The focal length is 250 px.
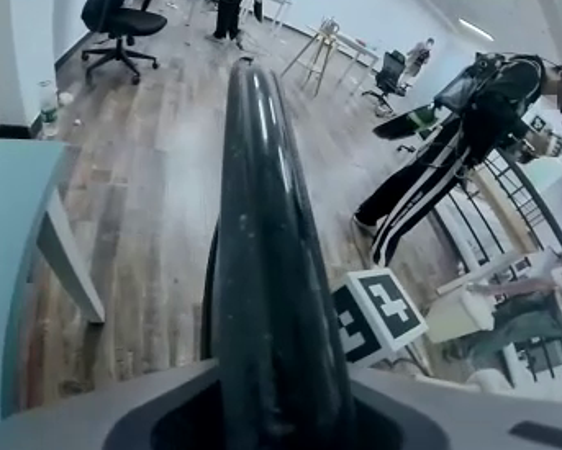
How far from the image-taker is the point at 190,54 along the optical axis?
230.7cm

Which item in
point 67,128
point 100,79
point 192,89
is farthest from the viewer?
point 192,89

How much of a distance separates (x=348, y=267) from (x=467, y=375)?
4.172ft

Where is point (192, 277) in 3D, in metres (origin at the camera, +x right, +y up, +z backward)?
(-0.380, -0.225, -1.011)

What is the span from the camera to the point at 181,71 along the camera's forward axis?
6.574ft

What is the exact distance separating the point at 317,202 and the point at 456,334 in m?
1.250

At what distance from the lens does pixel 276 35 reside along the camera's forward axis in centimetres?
447.7

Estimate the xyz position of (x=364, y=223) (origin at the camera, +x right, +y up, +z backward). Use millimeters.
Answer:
(595, 14, -1722)

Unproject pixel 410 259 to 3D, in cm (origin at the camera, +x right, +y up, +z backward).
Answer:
(102.9, -26.5, -183.9)

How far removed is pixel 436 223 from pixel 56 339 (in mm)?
3115

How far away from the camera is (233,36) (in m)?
3.038

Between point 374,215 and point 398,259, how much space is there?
431 millimetres

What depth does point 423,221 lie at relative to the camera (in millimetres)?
2329

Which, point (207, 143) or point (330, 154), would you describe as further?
point (330, 154)

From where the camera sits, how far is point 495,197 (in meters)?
1.431

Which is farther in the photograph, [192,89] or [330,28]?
[330,28]

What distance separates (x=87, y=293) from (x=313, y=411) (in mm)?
705

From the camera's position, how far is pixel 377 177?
2406 mm

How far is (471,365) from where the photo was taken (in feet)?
4.795

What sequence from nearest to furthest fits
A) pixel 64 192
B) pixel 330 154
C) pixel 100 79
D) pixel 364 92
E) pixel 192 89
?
pixel 64 192
pixel 100 79
pixel 192 89
pixel 330 154
pixel 364 92

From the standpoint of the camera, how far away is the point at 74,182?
3.190 ft

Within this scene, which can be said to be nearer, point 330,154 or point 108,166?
point 108,166

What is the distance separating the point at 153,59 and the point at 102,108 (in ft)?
2.745
